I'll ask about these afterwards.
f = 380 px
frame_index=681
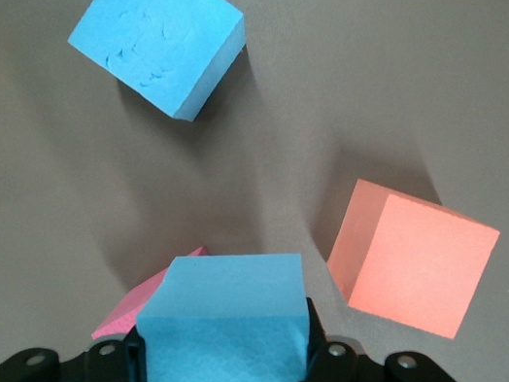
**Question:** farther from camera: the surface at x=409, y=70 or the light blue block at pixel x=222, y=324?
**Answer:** surface at x=409, y=70

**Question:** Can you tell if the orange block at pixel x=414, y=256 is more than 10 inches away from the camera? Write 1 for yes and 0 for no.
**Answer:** 0

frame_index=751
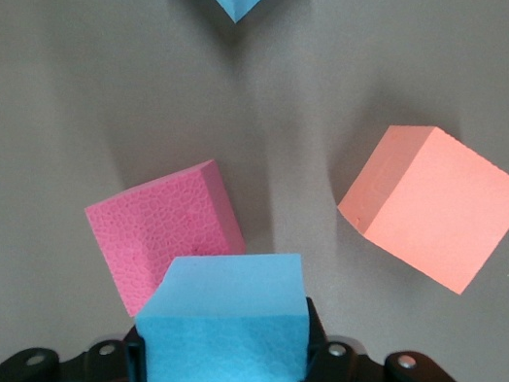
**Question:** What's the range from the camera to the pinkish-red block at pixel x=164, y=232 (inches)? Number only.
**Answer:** 7.1

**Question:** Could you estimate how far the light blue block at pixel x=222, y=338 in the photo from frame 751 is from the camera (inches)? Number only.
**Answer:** 4.7

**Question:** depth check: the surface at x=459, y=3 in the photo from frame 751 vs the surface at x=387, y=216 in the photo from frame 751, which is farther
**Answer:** surface at x=459, y=3 in the photo from frame 751

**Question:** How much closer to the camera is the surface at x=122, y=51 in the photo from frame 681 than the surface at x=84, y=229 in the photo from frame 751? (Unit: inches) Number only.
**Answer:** 2.7

